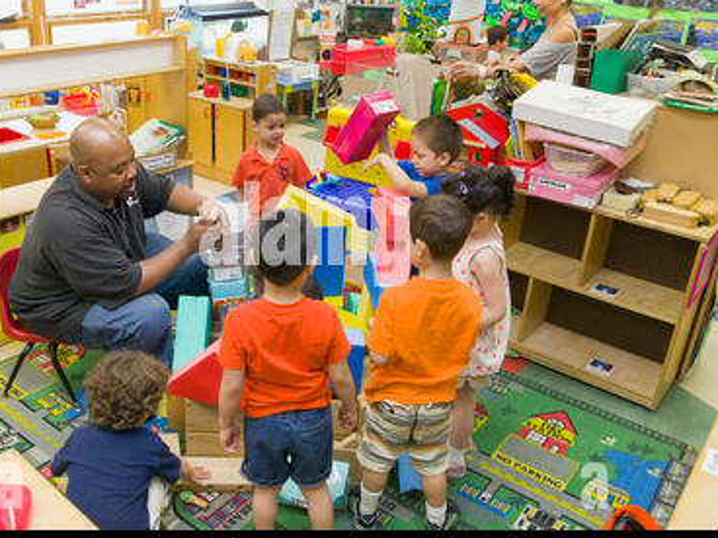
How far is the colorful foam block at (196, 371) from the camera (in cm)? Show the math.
Opposite edges: (216, 339), (216, 404)
Actual size ≈ 25.8 cm
Size in pixels = 404 - 339 = 65 px
Focal length ≈ 660 px
Depth = focal length · actual size / size in pixels = 660 · 25.8 / 65 = 262.0 cm
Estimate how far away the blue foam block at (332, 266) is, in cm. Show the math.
Opposite edges: (332, 226), (327, 297)
Actual size ≈ 31.7 cm
Size in pixels = √((332 - 327)² + (297 - 226)²) = 71 px
Depth = focal length · actual size / size in pixels = 660 · 31.7 / 71 = 294.7 cm
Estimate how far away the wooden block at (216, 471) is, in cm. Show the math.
Opposite edges: (178, 484), (250, 484)
Actual size ≈ 29.8 cm
Size in pixels = 250 - 178 = 72 px
Depth = focal length · actual size / size in pixels = 660 · 29.8 / 72 = 273.2 cm
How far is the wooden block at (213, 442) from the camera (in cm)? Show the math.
Opposite edges: (184, 444), (241, 444)
Actual size ≈ 24.2 cm
Size in pixels = 241 - 184 = 57 px
Depth = focal length · actual size / size in pixels = 660 · 24.2 / 57 = 280.2 cm
